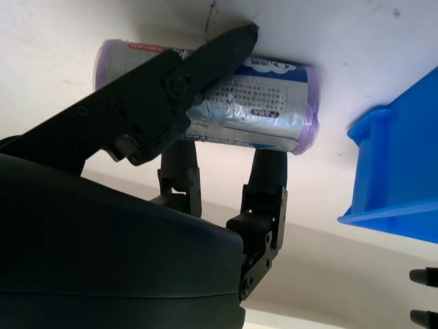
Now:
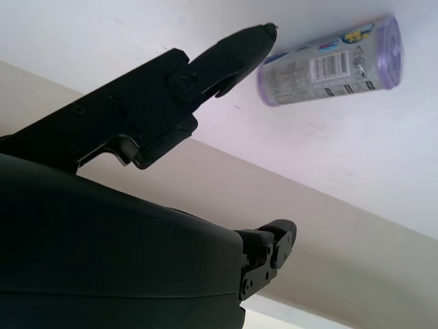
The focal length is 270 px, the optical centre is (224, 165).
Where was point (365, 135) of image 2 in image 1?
[312, 213]
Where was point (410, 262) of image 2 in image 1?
[366, 280]
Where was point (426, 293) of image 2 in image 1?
[379, 302]
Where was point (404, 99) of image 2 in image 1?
[329, 203]
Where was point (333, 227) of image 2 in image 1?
[304, 260]
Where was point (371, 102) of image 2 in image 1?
[309, 202]
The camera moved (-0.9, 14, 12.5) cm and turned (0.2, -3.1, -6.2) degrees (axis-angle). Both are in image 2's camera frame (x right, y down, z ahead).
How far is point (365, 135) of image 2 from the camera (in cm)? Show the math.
Same point in image 1: (312, 213)
Lens distortion: small
Corrected for the turn = (312, 213) rotated by (-0.2, 3.1, 6.2) degrees = (323, 225)
Parallax in y = 225 − 135 = 90 px
Pixels from centre = 225 − 165 = 60 px
Depth = (focal length × move down − pixels from centre × move ahead) / parallax = (270 × 14 − 60 × 12.5) / 90 = (3780 − 750) / 90 = 3030 / 90 = 33.7 cm
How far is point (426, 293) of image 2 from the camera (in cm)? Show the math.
Same point in image 1: (379, 302)
Lens distortion: small
Corrected for the turn = (379, 302) rotated by (-0.2, 3.1, 6.2) degrees = (383, 325)
Parallax in x = 383 − 426 = -43 px
Pixels from centre = 383 − 224 = 159 px
Depth = (focal length × move right − pixels from centre × move ahead) / parallax = (270 × (-0.9) − 159 × 12.5) / (-43) = (-243 − 1987.5) / (-43) = -2230.5 / (-43) = 51.9 cm
